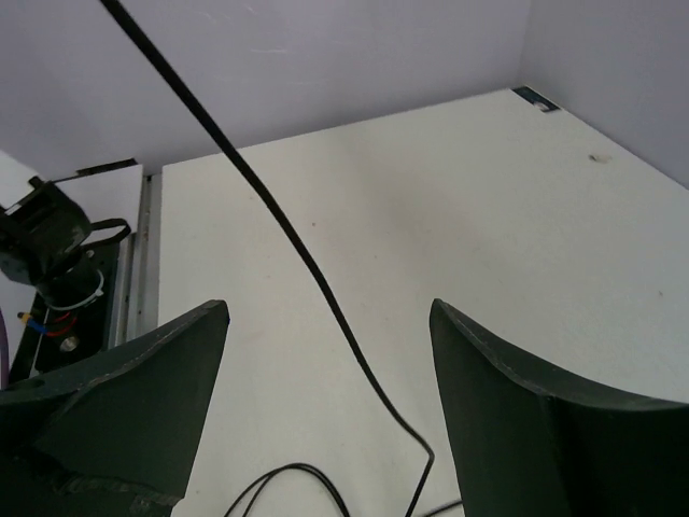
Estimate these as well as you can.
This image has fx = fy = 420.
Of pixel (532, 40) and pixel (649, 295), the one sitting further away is pixel (532, 40).
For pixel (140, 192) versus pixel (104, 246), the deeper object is pixel (140, 192).
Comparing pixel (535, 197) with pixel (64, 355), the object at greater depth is pixel (535, 197).
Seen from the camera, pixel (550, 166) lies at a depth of 62.0 cm.
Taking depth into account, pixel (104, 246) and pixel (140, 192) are 13.5 cm apart.
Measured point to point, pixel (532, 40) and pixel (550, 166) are 30.4 cm apart.
